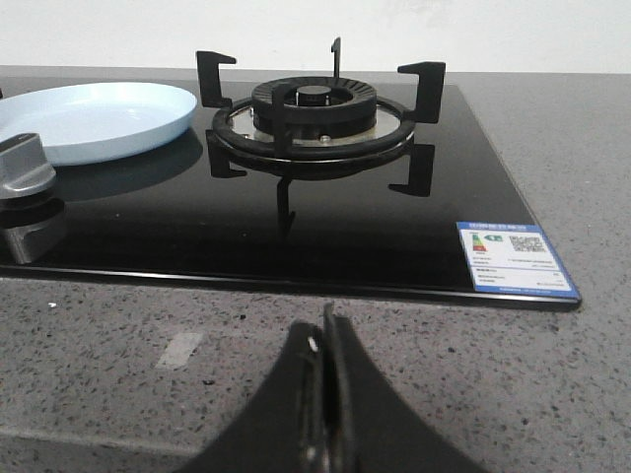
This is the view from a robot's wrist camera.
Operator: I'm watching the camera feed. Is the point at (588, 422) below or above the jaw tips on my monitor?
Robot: below
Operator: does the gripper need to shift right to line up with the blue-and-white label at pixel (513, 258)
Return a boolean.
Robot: true
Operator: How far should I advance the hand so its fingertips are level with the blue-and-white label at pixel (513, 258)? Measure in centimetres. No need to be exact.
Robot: 13 centimetres
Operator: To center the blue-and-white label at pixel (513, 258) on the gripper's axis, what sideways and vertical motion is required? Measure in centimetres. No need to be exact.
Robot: right 10 centimetres; down 3 centimetres
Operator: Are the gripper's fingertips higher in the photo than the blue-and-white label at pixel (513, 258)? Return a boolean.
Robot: false
